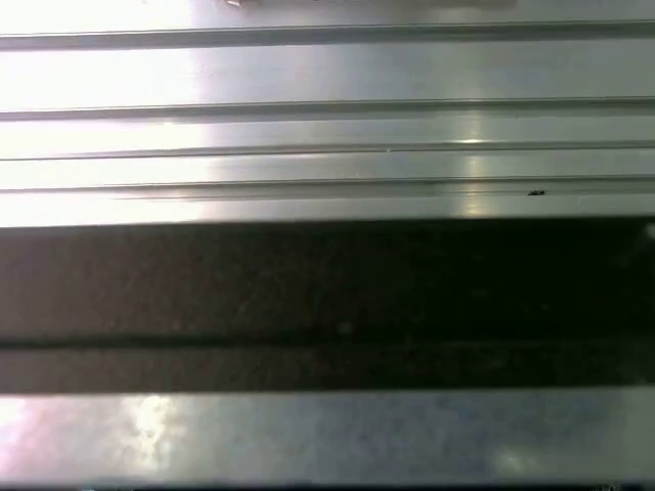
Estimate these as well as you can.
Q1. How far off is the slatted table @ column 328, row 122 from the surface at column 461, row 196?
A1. 8.0 centimetres.

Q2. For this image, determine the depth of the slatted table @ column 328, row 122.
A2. 20.9 centimetres.

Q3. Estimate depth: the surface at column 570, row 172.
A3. 21.2 centimetres.

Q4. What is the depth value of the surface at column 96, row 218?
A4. 21.5 centimetres.

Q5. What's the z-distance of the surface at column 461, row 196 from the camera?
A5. 21.4 centimetres.

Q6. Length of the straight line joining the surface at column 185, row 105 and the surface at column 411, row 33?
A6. 12.1 centimetres.

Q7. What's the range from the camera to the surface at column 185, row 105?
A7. 20.7 centimetres.

